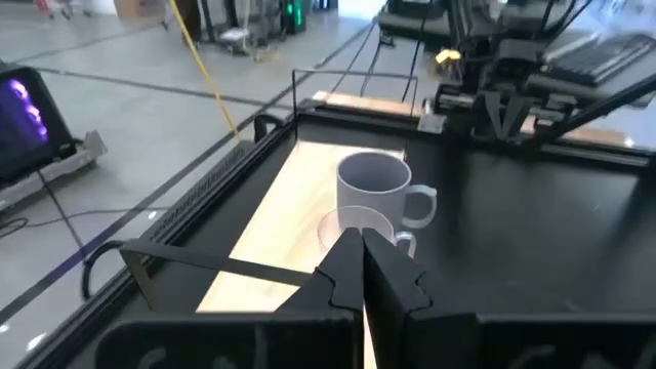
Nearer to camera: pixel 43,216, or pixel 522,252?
pixel 522,252

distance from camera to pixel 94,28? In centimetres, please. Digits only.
477.4

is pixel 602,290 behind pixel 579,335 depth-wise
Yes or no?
yes

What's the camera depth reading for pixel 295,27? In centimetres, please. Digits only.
449.9

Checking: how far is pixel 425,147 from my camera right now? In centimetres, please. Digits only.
69.0

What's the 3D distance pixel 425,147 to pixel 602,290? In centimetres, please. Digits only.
38.0

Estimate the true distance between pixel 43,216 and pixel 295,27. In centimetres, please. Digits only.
378.2

